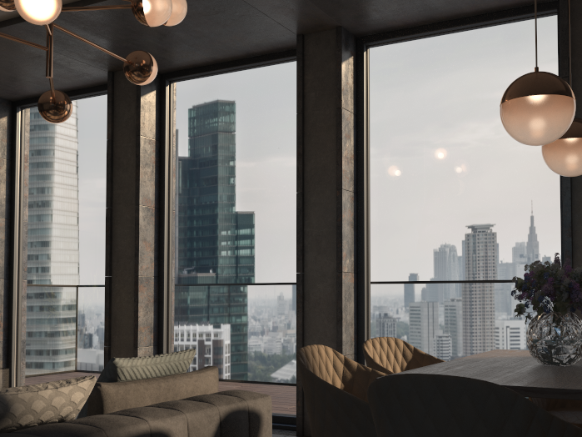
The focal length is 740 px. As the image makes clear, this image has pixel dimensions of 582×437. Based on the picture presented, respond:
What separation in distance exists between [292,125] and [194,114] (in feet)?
3.28

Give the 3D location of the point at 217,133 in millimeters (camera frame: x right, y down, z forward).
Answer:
(-621, -714, 6325)

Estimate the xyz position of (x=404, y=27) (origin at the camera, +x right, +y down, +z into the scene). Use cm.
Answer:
(84, -140, 551)

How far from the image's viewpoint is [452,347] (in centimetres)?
513

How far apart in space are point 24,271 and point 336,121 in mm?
3763

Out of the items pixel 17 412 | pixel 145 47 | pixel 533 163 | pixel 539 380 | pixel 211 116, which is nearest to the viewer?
pixel 539 380

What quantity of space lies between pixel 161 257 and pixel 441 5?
311 cm

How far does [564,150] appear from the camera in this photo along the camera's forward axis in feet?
9.63

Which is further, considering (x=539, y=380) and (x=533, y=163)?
(x=533, y=163)

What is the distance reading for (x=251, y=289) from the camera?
601 centimetres

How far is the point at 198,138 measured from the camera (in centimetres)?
642

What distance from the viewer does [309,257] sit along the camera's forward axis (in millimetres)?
5464

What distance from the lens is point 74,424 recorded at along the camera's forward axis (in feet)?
7.95

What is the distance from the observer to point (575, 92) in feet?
15.2

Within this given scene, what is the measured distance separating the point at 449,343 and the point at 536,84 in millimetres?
3115

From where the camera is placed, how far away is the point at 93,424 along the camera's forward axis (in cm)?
245

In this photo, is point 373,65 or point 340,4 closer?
point 340,4

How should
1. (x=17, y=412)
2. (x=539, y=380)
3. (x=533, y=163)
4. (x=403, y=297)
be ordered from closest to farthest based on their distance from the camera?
1. (x=539, y=380)
2. (x=17, y=412)
3. (x=533, y=163)
4. (x=403, y=297)

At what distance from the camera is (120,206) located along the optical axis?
6.44 m

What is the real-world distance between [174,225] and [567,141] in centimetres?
414

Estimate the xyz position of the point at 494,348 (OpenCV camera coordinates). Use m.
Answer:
(1.40, 0.89, 4.98)

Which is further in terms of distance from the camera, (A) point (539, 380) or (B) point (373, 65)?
(B) point (373, 65)

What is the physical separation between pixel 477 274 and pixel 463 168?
764 mm
